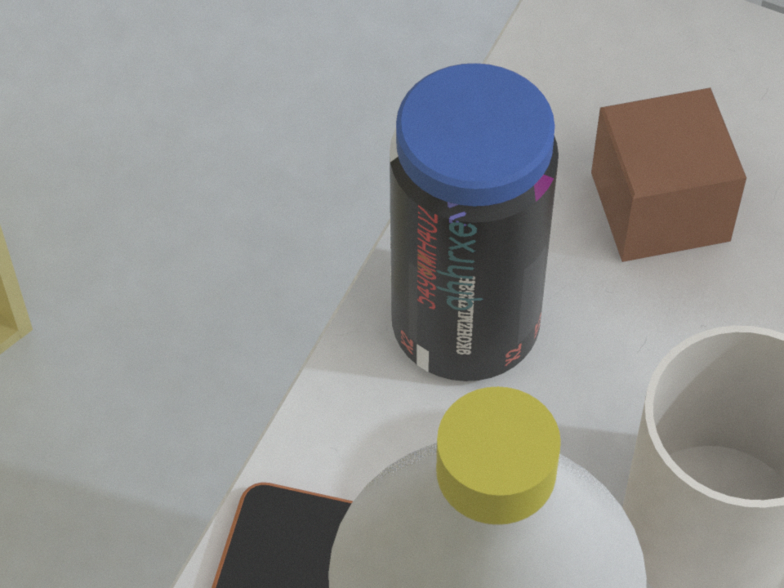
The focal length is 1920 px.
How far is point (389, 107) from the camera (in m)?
2.032
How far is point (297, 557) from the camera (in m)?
0.781
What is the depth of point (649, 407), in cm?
71.7
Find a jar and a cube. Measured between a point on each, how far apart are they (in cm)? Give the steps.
Jar: pixel (470, 220), depth ≈ 72.7 cm
Cube: pixel (667, 174), depth ≈ 83.1 cm
Offset across the image ≈ 9.3 cm
Depth offset = 83.1 − 72.7 = 10.4 cm
Distance = √(offset across the image² + depth offset²) = √(9.3² + 10.4²) = 14.0 cm
